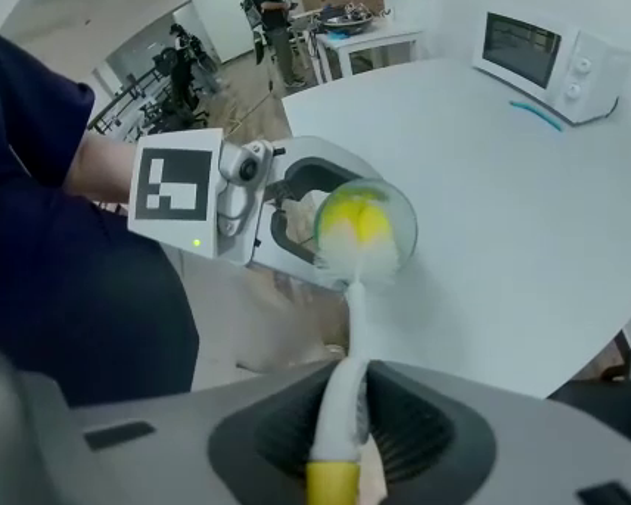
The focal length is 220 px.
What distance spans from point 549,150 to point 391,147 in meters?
0.376

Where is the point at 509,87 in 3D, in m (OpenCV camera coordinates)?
(0.590, -0.538, 0.442)

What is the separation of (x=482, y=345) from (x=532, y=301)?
103 millimetres

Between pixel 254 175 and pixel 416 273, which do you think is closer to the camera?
pixel 254 175

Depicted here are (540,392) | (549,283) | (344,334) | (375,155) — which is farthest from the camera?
(344,334)

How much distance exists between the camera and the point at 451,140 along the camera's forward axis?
15.68 inches

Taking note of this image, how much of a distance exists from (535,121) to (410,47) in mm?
1368

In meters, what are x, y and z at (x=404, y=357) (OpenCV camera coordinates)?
(0.110, 0.135, 0.252)

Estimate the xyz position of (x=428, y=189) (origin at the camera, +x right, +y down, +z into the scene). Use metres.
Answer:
(0.200, -0.116, 0.359)

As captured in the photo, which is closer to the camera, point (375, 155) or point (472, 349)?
point (472, 349)

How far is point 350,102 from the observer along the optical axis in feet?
1.897

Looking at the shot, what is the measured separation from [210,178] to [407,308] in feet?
0.884

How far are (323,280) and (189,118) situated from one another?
292.8 cm

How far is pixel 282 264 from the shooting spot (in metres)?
0.187

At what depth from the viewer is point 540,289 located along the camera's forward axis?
219 mm

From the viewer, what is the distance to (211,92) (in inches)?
140.72

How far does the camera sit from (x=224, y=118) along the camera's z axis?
300.2 cm

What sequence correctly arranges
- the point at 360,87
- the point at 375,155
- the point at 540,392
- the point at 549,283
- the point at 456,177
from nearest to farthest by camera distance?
the point at 540,392, the point at 549,283, the point at 456,177, the point at 375,155, the point at 360,87

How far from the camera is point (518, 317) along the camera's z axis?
218mm

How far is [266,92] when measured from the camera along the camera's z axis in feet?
10.061

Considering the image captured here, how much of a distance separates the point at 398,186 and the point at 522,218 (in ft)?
0.750

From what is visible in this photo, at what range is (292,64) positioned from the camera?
8.901 feet

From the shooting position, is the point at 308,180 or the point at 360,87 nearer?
the point at 308,180
